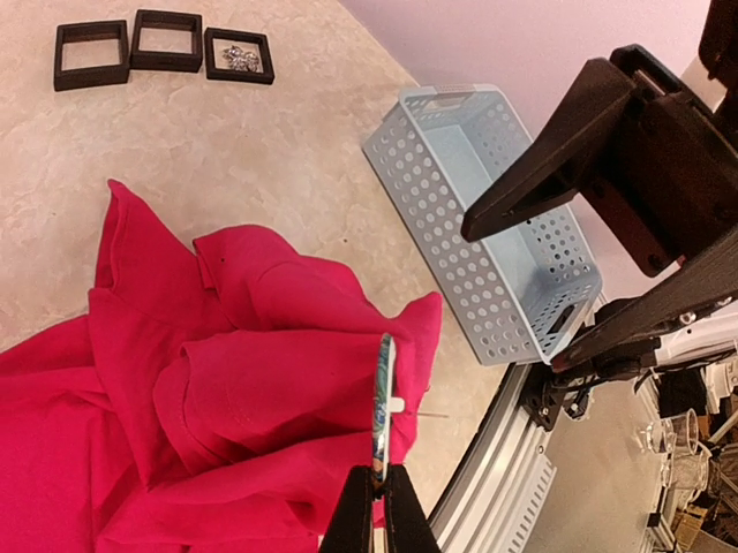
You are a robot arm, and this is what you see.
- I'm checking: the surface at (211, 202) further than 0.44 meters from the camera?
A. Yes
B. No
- B
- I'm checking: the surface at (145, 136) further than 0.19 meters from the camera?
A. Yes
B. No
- A
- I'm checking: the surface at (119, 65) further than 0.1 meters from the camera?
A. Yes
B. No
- A
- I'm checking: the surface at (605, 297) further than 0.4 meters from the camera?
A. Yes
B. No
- A
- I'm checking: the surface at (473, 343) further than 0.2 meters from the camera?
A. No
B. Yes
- B
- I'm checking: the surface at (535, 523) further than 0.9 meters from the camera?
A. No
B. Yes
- A
